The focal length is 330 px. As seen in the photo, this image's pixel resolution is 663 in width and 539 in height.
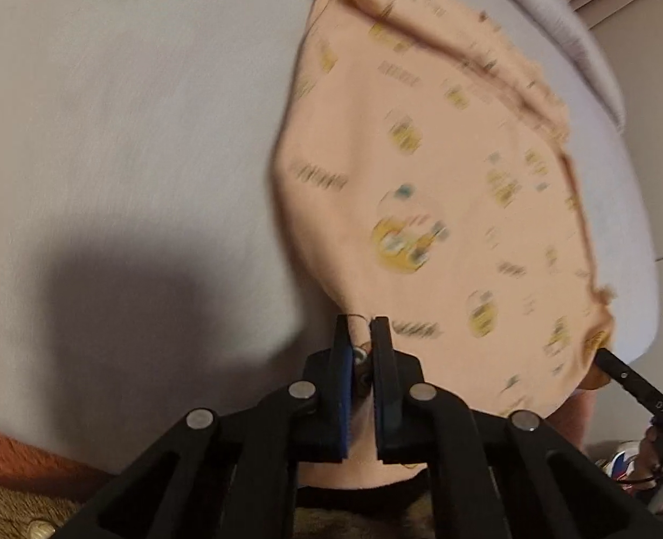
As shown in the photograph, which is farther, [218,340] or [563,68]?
[563,68]

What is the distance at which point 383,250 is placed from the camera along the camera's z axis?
0.512ft

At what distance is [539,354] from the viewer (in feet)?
0.657

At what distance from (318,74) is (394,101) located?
55 mm

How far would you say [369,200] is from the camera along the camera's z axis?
16.0cm

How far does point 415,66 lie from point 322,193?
15.1 centimetres

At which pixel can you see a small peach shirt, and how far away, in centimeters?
[435, 171], 19.0 centimeters

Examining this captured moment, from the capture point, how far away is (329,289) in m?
0.134

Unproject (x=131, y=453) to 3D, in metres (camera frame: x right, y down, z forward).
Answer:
(-0.078, 0.071, 0.095)

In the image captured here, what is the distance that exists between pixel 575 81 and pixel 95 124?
86.0 centimetres

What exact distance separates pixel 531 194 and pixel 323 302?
0.220 m

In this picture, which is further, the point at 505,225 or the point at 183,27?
the point at 505,225

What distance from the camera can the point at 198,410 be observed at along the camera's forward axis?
0.070 m

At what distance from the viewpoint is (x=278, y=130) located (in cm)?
14.9

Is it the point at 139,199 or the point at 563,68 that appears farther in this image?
the point at 563,68

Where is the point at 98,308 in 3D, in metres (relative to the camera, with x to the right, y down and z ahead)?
(-0.088, 0.016, 0.101)

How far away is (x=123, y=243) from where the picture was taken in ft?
0.361

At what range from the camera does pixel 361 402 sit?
108 millimetres
